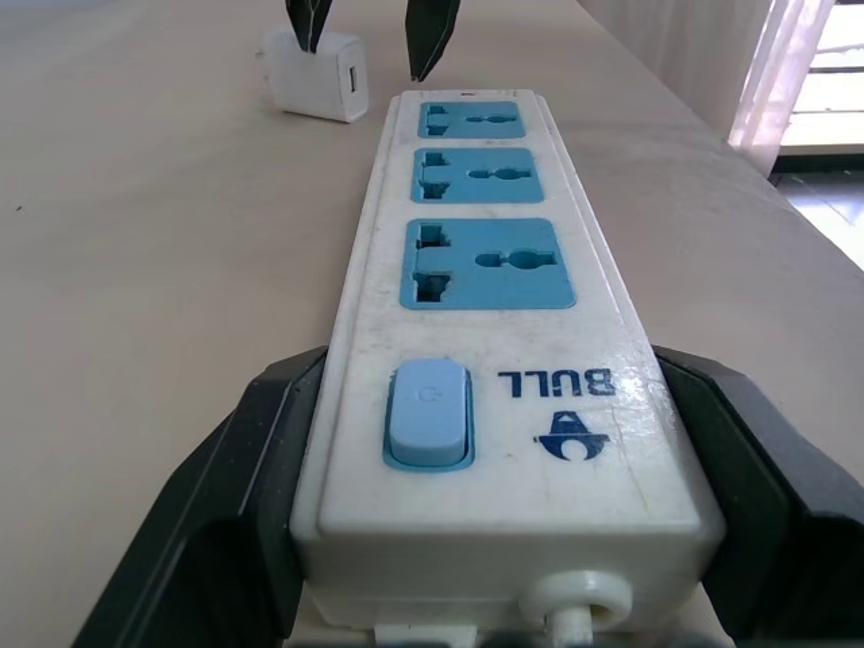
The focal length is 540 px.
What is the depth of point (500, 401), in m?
0.079
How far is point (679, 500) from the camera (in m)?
0.067
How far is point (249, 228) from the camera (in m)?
0.181
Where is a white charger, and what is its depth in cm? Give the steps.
Pixel: (321, 84)
Opposite edges: (265, 68), (366, 80)
Span in pixels = sqrt((366 - 265)**2 + (80 - 68)**2) = 102 px
True span ~ 5.0 cm
Depth = focal length * true span / span in pixels = 540 * 5.0 / 102 = 26.5 cm
